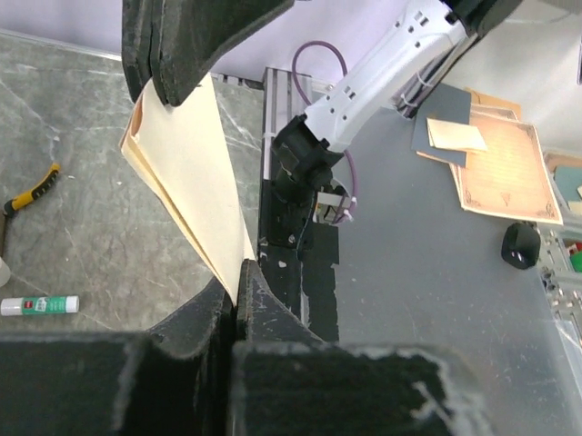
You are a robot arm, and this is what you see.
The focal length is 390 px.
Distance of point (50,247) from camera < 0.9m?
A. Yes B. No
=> A
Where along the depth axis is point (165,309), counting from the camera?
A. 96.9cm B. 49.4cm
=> B
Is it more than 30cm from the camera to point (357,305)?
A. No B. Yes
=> B
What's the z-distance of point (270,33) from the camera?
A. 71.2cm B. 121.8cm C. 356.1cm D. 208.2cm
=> A
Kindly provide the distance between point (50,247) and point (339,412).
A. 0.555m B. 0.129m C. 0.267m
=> A
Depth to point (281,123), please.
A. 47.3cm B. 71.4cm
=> B
